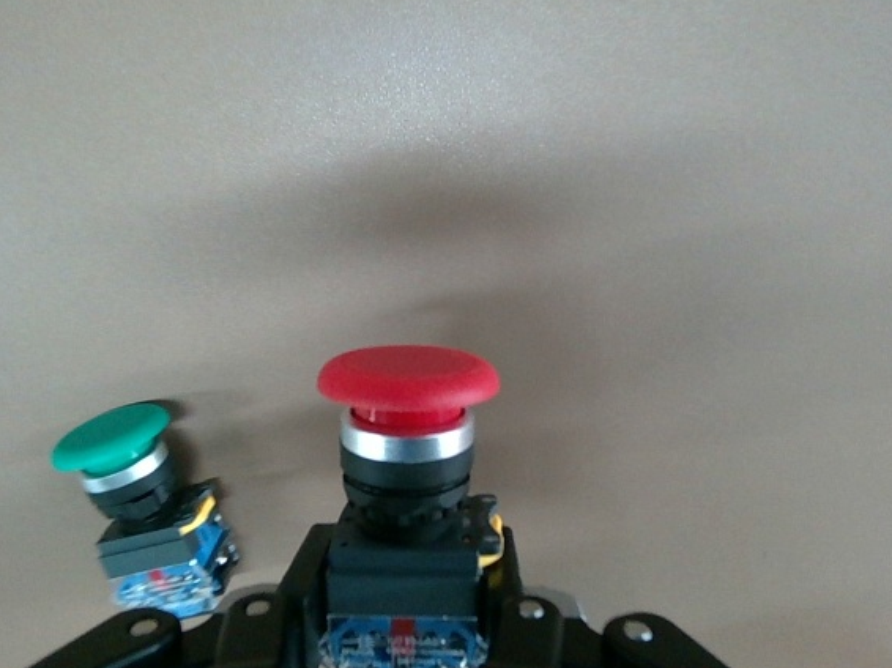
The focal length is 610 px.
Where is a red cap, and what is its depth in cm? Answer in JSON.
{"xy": [404, 389], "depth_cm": 12.6}
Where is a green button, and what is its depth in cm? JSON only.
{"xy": [120, 437], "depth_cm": 20.6}
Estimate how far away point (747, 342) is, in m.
0.23
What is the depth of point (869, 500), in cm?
24.7
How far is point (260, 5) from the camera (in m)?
0.19
